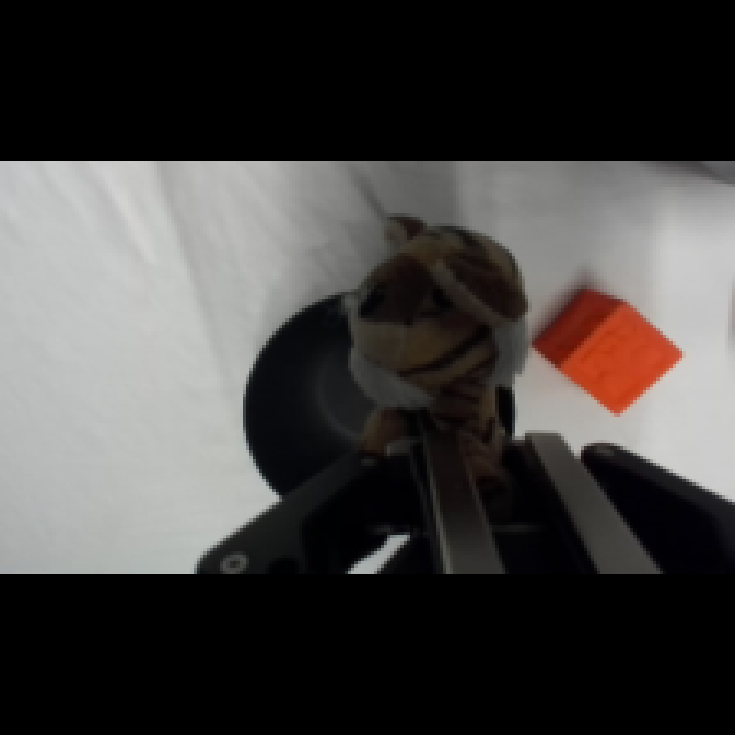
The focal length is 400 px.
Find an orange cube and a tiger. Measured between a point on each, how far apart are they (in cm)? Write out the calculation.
Orange cube: at (602, 342), depth ~ 24.8 cm
Tiger: at (438, 326), depth ~ 11.7 cm
Difference across the image ~ 12.5 cm
Depth difference = 24.8 - 11.7 = 13.1 cm
Total distance = sqrt(difference across the image**2 + depth difference**2) = sqrt(12.5**2 + 13.1**2) = 18.1 cm
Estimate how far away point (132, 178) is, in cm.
27.0
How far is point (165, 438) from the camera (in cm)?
33.5
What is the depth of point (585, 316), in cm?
26.2
